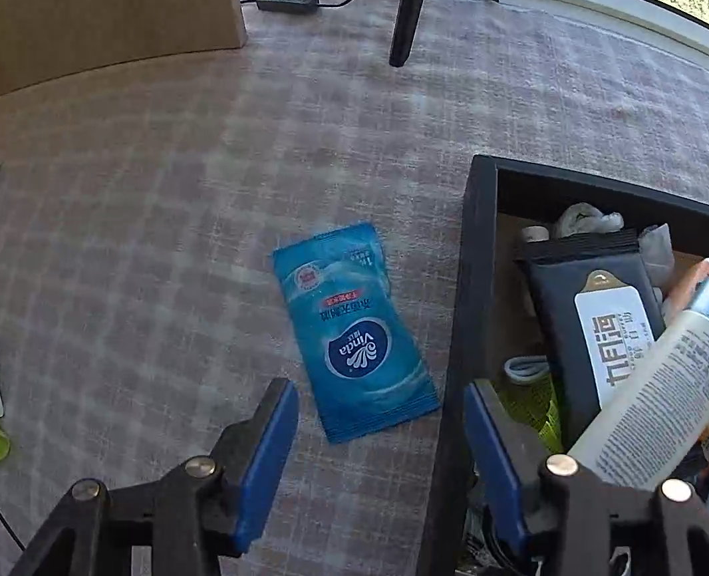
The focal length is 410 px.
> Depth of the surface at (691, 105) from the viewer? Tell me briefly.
The surface at (691, 105) appears at a camera distance of 271 mm.
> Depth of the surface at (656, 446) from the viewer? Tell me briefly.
The surface at (656, 446) appears at a camera distance of 123 mm.
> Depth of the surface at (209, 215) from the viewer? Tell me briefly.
The surface at (209, 215) appears at a camera distance of 274 mm.
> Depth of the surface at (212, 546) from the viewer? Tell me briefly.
The surface at (212, 546) appears at a camera distance of 63 mm.
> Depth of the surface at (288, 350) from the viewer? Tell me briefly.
The surface at (288, 350) appears at a camera distance of 241 mm.
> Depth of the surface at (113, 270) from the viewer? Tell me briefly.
The surface at (113, 270) appears at a camera distance of 270 mm.
